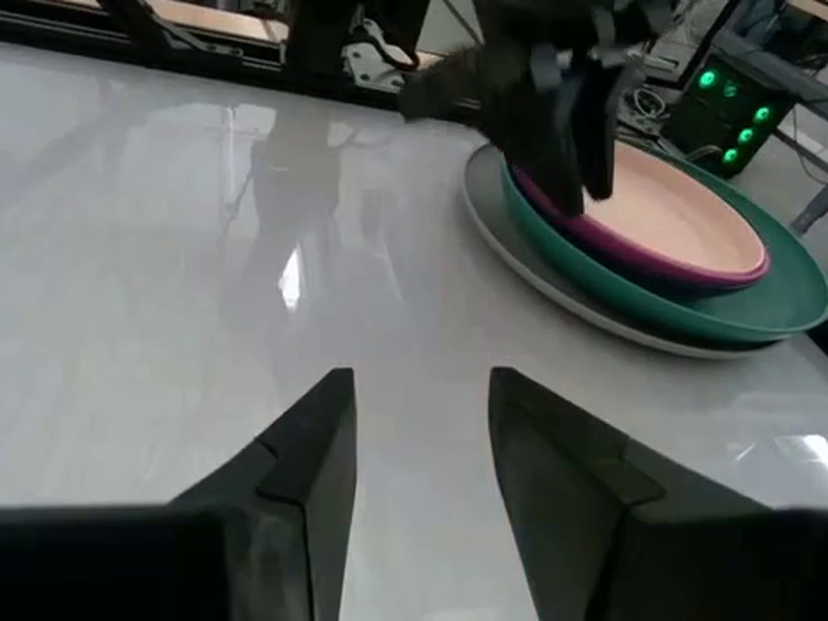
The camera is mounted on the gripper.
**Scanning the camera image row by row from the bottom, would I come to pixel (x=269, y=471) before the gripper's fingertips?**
yes

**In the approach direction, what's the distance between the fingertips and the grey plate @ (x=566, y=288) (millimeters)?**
244 mm

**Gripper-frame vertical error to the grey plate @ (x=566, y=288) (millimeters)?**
56 mm down

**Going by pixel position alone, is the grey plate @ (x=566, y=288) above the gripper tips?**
yes

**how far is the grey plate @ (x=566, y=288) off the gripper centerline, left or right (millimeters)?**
119 mm to the right

